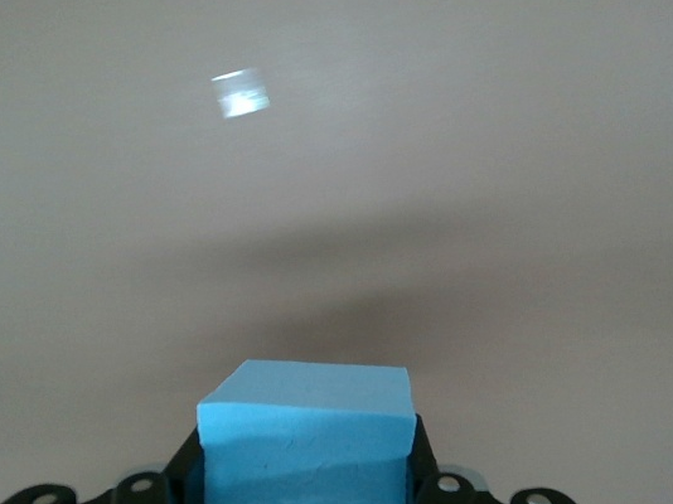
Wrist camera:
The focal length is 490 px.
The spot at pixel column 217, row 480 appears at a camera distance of 13.2 centimeters.
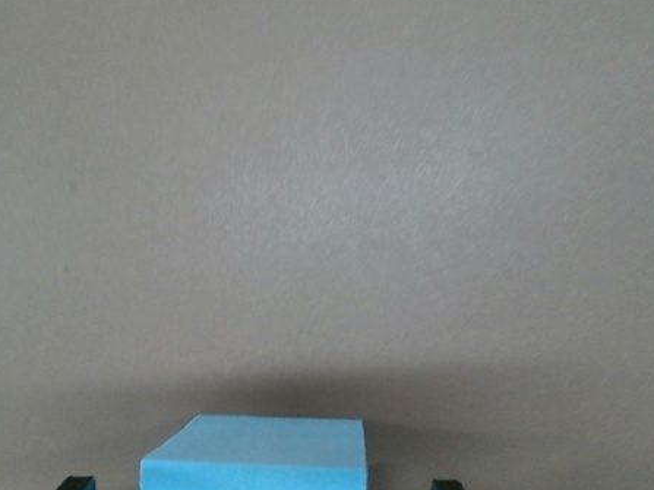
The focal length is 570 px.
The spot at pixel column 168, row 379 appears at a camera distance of 20.0 centimeters.
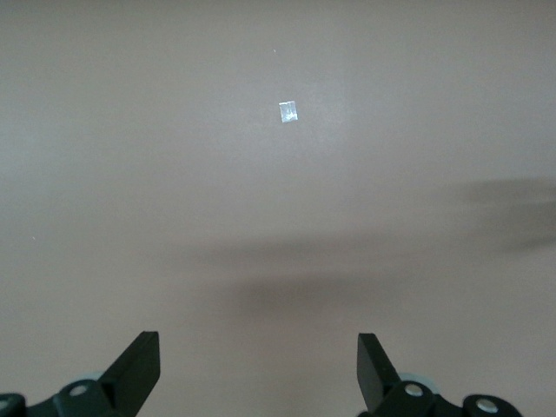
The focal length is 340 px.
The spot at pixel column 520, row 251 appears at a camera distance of 53.0 centimeters.
